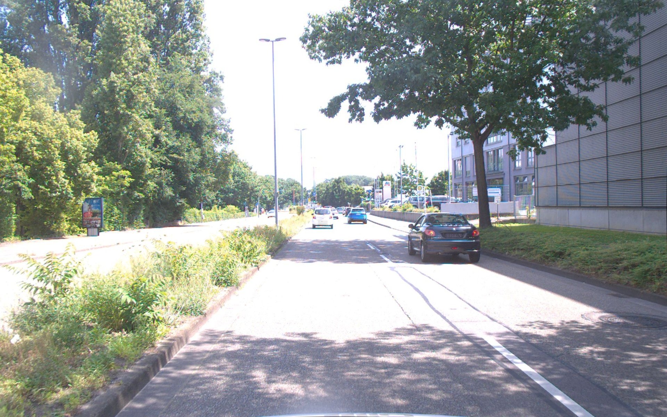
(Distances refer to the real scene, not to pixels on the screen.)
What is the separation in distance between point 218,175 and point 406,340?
178 ft

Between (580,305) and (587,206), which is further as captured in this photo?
(587,206)

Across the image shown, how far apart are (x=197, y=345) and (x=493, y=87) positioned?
1748 centimetres

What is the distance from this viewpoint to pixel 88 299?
6.20 metres

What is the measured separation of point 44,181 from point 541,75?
2522 centimetres

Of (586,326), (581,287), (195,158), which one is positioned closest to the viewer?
(586,326)

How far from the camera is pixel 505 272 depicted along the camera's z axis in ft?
44.2

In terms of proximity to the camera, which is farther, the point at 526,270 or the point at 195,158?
the point at 195,158

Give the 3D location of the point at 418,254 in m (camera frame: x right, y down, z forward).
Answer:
(2.52, 1.48, 17.79)

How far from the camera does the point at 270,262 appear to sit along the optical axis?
15767 mm

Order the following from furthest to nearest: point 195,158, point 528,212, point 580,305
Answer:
point 195,158
point 528,212
point 580,305

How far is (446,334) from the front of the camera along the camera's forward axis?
684 cm

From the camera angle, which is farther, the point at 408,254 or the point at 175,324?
the point at 408,254

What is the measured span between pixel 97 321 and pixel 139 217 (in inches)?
1716

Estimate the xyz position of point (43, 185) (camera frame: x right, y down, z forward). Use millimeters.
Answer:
(-15680, -974, 29802)

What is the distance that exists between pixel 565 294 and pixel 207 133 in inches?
2082

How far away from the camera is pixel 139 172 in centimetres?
4398

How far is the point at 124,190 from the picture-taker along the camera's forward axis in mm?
43763

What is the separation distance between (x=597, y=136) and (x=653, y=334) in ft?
72.8

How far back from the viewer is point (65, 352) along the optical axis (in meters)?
4.93

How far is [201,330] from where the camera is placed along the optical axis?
6.86 m

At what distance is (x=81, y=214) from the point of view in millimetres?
37622

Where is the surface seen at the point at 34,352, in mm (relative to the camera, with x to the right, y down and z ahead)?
(-2573, 1184, 4743)
